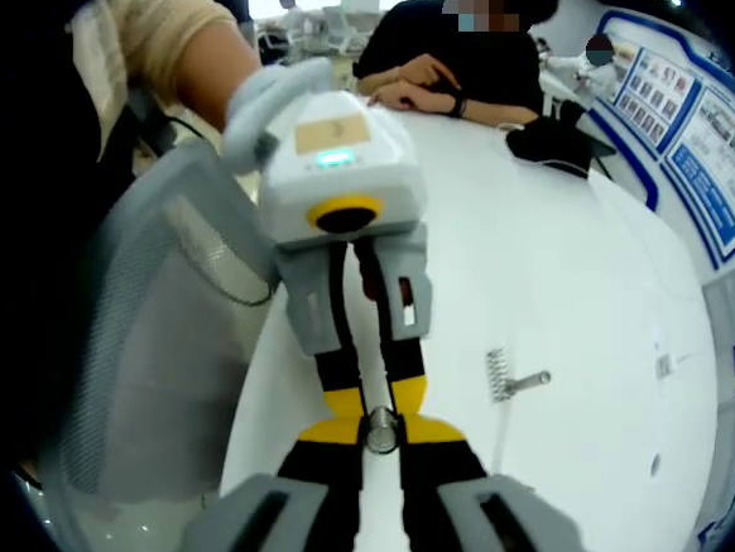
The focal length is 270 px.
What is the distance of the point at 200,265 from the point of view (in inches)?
9.19

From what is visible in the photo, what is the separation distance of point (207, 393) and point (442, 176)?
1.342 feet

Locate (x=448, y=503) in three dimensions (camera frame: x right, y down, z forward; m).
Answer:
(0.018, 0.051, 0.042)

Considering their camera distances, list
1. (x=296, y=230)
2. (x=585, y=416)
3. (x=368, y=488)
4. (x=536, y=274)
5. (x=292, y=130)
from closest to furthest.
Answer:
(x=292, y=130) → (x=296, y=230) → (x=368, y=488) → (x=585, y=416) → (x=536, y=274)

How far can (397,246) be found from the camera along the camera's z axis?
0.466ft

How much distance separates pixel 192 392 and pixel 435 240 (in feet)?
1.005

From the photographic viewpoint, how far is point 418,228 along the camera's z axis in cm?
14.3

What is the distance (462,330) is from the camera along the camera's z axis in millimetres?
246

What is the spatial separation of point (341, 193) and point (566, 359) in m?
0.301

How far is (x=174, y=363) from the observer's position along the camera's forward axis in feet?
0.595

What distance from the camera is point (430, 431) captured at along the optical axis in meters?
0.083

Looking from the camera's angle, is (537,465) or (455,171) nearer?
(537,465)

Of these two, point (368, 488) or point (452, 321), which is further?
point (452, 321)

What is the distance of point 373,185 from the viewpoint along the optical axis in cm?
8.4

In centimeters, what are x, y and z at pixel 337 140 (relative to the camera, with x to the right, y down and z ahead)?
(-1.0, -4.5, 8.1)

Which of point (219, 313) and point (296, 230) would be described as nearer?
point (296, 230)

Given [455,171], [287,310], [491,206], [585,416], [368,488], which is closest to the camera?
[287,310]

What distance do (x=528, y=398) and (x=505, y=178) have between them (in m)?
0.340

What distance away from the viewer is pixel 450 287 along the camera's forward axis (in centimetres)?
26.9

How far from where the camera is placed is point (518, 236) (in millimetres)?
314

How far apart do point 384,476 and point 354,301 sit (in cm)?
16.6

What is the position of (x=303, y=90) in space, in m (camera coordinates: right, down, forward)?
(-0.027, -0.075, 0.086)

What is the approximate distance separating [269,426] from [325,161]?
0.699 ft
